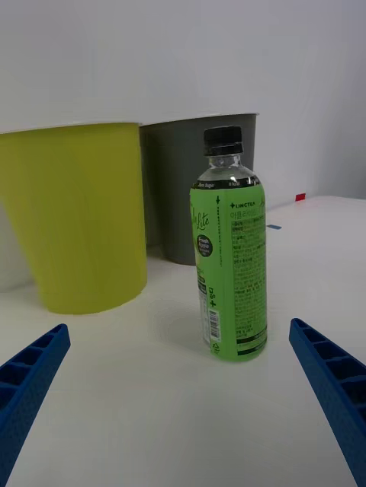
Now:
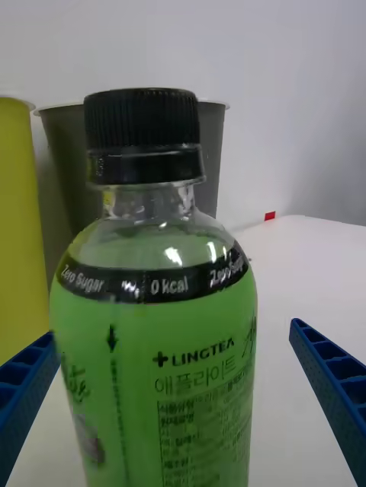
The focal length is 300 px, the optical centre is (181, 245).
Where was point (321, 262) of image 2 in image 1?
[338, 227]
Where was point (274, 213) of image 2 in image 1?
[304, 195]
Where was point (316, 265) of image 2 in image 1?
[334, 228]
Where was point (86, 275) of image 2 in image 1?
[208, 183]
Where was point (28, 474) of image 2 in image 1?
[153, 320]
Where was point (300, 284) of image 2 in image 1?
[318, 240]
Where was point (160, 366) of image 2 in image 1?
[232, 208]
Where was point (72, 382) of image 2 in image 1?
[202, 221]
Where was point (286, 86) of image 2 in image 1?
[310, 87]
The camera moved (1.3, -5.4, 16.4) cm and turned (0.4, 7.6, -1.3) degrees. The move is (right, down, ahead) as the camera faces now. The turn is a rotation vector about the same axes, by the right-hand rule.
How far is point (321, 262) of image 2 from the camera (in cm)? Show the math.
In image 1: (338, 227)
Lens distortion: small
With the camera's turn undone = (338, 227) rotated by (-0.4, -7.6, 1.3) degrees = (291, 233)
Disparity in x = 291 − 321 = -30 px
Pixels from centre = 291 − 181 = 110 px
Depth = (focal length × move right − pixels from centre × move ahead) / disparity = (300 × 1.3 − 110 × 16.4) / (-30) = (390 − 1804) / (-30) = -1414 / (-30) = 47.1 cm
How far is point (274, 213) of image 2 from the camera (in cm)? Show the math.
In image 1: (304, 195)
Lens distortion: small
With the camera's turn undone = (304, 195) rotated by (-0.4, -7.6, 1.3) degrees = (261, 202)
Disparity in x = 261 − 274 = -13 px
Pixels from centre = 261 − 181 = 80 px
Depth = (focal length × move right − pixels from centre × move ahead) / disparity = (300 × 1.3 − 80 × 16.4) / (-13) = (390 − 1312) / (-13) = -922 / (-13) = 70.9 cm
